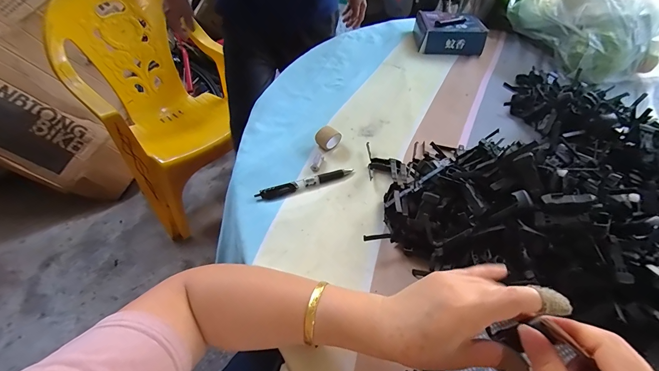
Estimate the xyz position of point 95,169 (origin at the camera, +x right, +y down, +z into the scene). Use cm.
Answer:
(-110.0, -7.5, 147.5)

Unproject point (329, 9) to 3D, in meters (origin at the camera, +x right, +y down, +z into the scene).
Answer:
(-0.001, -0.559, 1.001)

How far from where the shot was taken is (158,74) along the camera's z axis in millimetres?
1425

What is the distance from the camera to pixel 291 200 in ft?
1.432

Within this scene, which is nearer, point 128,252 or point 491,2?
point 491,2

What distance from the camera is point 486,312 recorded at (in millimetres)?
218

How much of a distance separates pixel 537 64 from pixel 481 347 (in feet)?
2.483

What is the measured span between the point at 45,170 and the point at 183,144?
83.8 cm

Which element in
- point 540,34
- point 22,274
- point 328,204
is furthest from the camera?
point 22,274

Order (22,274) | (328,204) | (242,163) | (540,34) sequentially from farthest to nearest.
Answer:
(22,274) > (540,34) > (242,163) > (328,204)

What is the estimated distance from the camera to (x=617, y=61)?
650mm

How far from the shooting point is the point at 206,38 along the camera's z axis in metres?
1.287

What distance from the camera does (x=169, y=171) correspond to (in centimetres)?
115.3

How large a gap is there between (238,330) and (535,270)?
1.018 ft

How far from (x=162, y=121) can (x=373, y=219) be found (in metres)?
1.286

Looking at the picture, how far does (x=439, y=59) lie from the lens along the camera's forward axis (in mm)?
748

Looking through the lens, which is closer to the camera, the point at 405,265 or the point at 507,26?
the point at 405,265

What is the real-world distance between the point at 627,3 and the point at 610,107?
1.095 ft

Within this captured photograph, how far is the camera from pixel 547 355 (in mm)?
215

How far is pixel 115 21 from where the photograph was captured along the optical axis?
123.5cm

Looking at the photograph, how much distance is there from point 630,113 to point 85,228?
1.877m

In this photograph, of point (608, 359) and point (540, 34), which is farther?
point (540, 34)

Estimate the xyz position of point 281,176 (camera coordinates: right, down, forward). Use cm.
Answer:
(-7.2, -1.3, 47.1)
